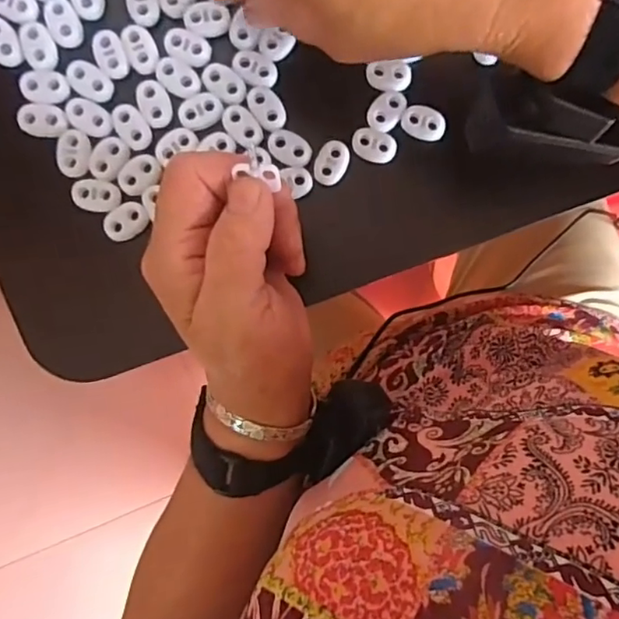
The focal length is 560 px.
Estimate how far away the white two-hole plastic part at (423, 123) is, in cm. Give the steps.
Opposite edges: (400, 123), (446, 124)
Physical size ≈ 2.4 cm
Size in pixels = √((446 − 400)² + (124 − 123)²) = 46 px
Distance from the camera = focal length × physical size ÷ size in pixels = 560 × 2.4 ÷ 46 = 29.2 cm
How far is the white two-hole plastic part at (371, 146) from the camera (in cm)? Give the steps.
Opposite edges: (351, 147), (397, 147)
Physical size ≈ 2.4 cm
Size in pixels = 397 − 351 = 46 px
Distance from the camera = focal length × physical size ÷ size in pixels = 560 × 2.4 ÷ 46 = 29.2 cm
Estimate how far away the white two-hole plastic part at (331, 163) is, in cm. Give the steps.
Opposite edges: (331, 140), (331, 186)
Physical size ≈ 2.4 cm
Size in pixels = 186 − 140 = 46 px
Distance from the camera = focal length × physical size ÷ size in pixels = 560 × 2.4 ÷ 46 = 29.2 cm
